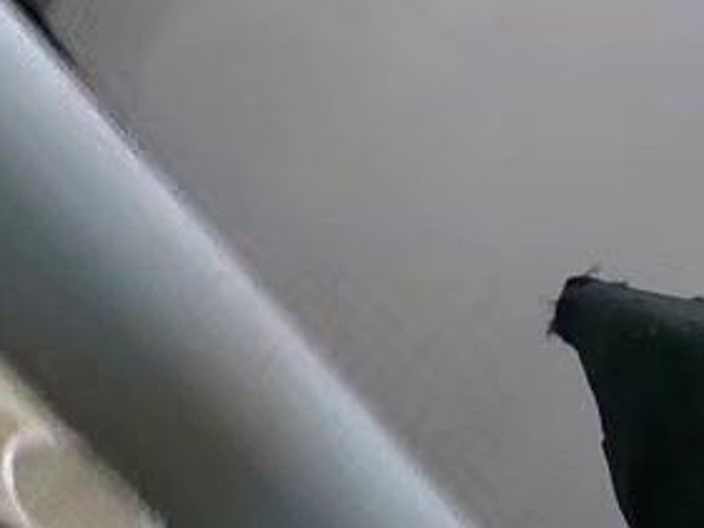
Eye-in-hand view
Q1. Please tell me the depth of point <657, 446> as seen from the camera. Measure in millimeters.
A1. 94 millimeters

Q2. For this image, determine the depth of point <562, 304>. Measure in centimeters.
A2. 11.4 centimeters

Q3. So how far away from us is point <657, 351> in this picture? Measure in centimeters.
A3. 9.5 centimeters

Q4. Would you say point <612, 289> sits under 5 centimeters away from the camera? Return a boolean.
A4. false

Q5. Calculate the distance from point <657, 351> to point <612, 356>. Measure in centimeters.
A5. 0.8 centimeters

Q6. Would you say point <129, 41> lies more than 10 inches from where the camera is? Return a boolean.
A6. true

